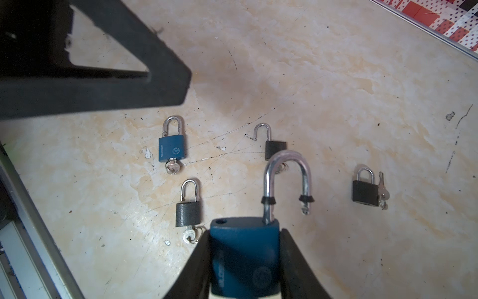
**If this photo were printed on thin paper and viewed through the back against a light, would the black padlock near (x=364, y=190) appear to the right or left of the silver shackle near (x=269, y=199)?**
Left

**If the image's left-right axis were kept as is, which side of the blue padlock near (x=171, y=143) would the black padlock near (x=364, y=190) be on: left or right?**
Right

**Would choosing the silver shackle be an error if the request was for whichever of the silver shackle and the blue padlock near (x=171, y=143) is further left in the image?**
Yes

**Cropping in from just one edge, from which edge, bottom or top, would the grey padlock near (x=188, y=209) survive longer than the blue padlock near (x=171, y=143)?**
Top

